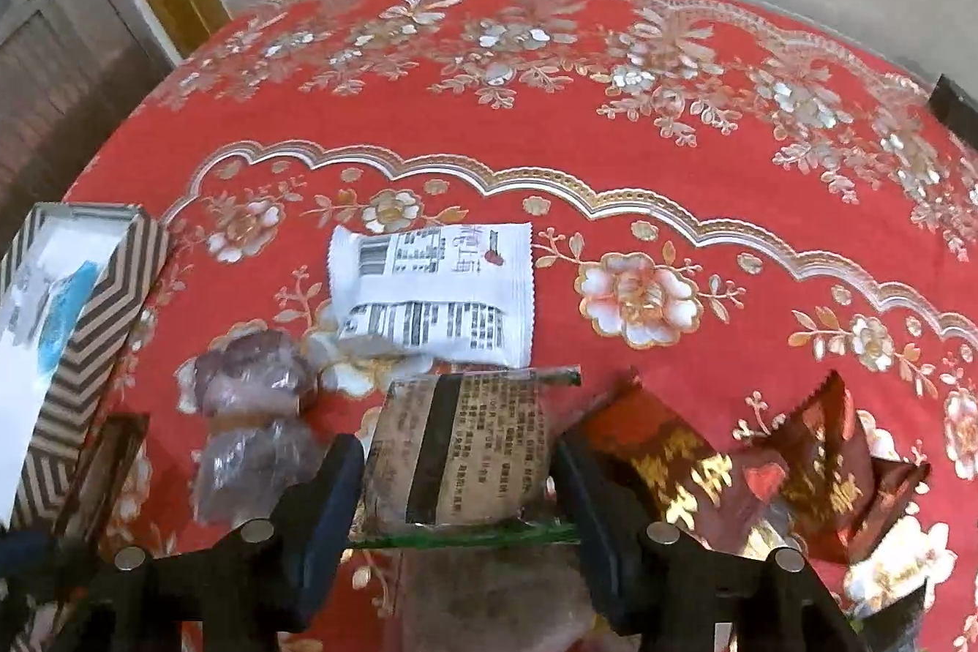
Working rightmost-first in the camera view, which should be grasped before the other, the white labelled packet at pixel (427, 293) or the red-gold packets at pixel (756, 469)?
Answer:
the red-gold packets
In a frame centered on the red-gold packets at pixel (756, 469) with image x pointing right, is the x coordinate of the white labelled packet at pixel (427, 293) negative or positive?
Answer:
negative
Would a depth camera at this viewpoint give the white labelled packet at pixel (427, 293) a lesser depth reading than the red-gold packets at pixel (756, 469)?
Answer:
no
